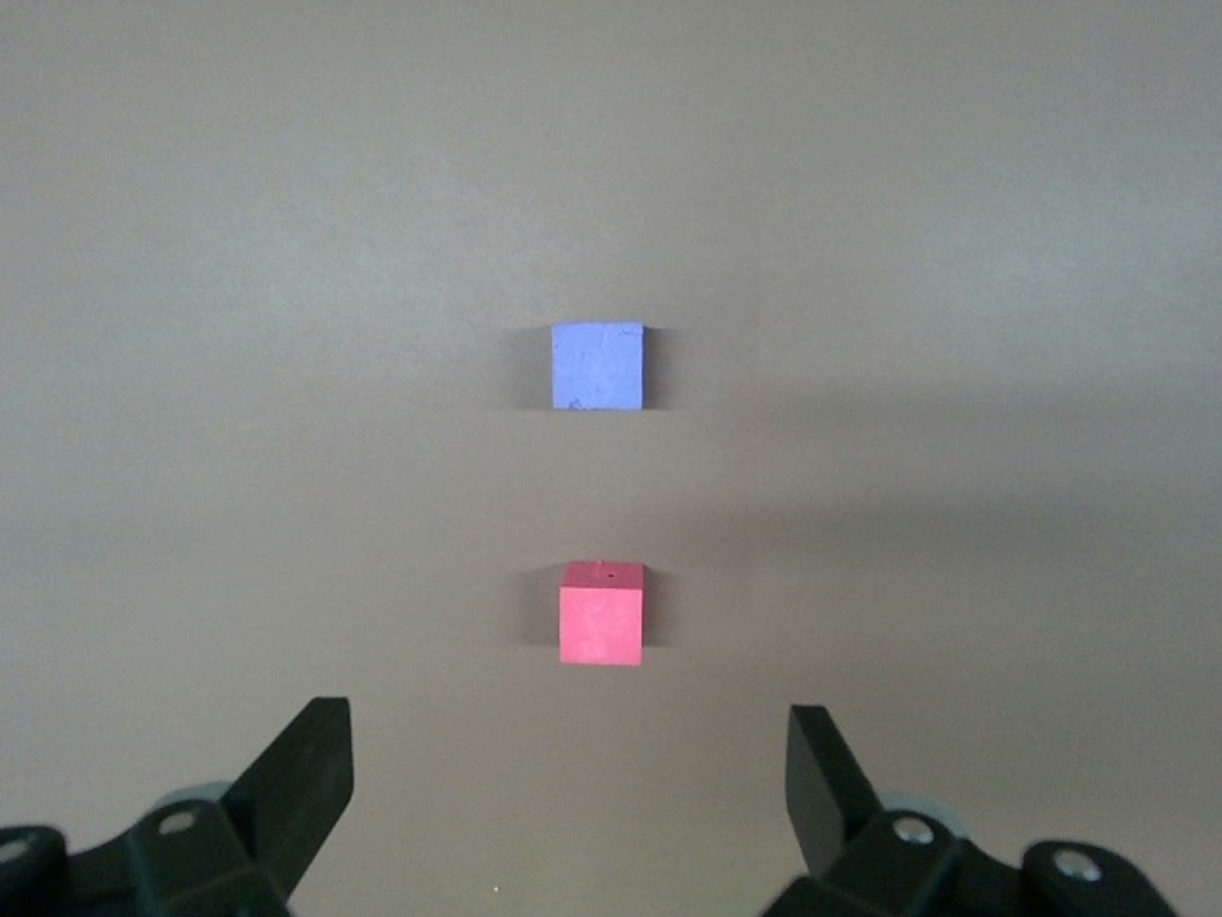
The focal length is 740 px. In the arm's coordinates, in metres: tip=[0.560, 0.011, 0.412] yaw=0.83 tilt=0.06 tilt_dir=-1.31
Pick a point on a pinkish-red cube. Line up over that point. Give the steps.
Pinkish-red cube: at (600, 593)
Where the gripper would land: (620, 473)
Offset right in the image ≈ -0.015 m
Offset up in the image ≈ -0.079 m
Image right, in the arm's axes = (cos(yaw), sin(yaw)) = (cos(0.83), sin(0.83)) = (0.675, 0.738)
Image up, in the arm's axes = (-sin(yaw), cos(yaw)) = (-0.738, 0.675)
Move = offset right × image right + offset up × image up = -0.015 × (0.675, 0.738) + (-0.079) × (-0.738, 0.675) = (0.048, -0.064) m
New position = tip + move = (0.560, 0.011) + (0.048, -0.064) = (0.608, -0.053) m
Length of the move = √(0.048² + (-0.064)²) = 0.080 m
Lined up before the move (within 0.02 m)? 0.080 ≥ 0.02, so no
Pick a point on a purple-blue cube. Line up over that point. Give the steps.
Purple-blue cube: at (596, 354)
Where the gripper would land: (620, 473)
Offset right in the image ≈ -0.014 m
Offset up in the image ≈ 0.092 m
Image right, in the arm's axes = (cos(yaw), sin(yaw)) = (cos(0.83), sin(0.83)) = (0.675, 0.738)
Image up, in the arm's axes = (-sin(yaw), cos(yaw)) = (-0.738, 0.675)
Move = offset right × image right + offset up × image up = -0.014 × (0.675, 0.738) + 0.092 × (-0.738, 0.675) = (-0.077, 0.052) m
New position = tip + move = (0.560, 0.011) + (-0.077, 0.052) = (0.483, 0.063) m
Length of the move = √((-0.077)² + 0.052²) = 0.093 m
Lined up before the move (within 0.02 m)? 0.093 ≥ 0.02, so no
